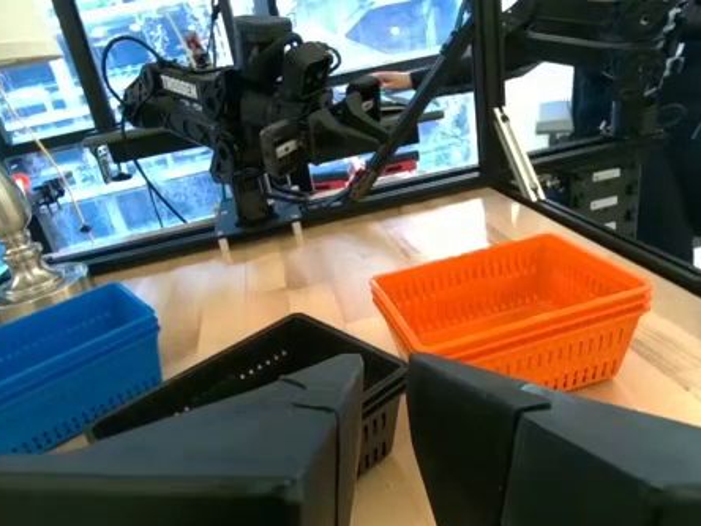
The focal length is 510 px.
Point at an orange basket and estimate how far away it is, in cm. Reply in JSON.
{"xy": [477, 302], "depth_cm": 42.5}
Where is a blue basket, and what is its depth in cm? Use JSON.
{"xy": [35, 378], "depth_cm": 35.9}
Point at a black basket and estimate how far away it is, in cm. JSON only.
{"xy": [297, 341], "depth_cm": 35.3}
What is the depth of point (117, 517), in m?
0.035
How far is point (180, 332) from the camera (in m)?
0.539
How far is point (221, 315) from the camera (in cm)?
56.1
